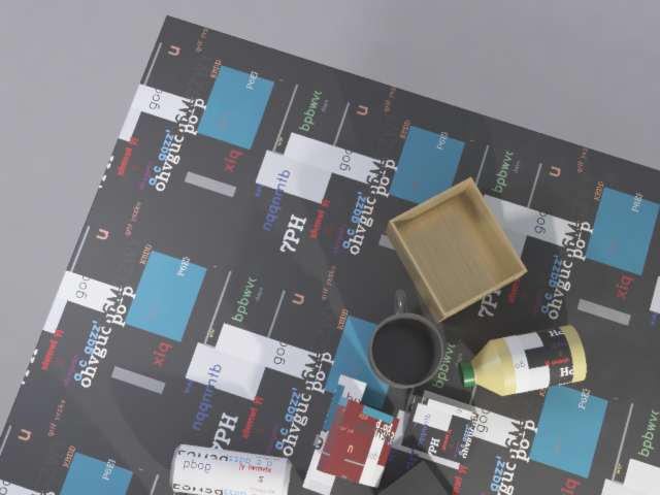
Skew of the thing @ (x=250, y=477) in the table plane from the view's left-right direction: 8°
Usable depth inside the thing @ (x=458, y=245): 0.063 m
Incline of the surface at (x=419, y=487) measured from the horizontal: 0°
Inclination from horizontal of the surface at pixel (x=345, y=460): 52°
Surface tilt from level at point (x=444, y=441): 12°
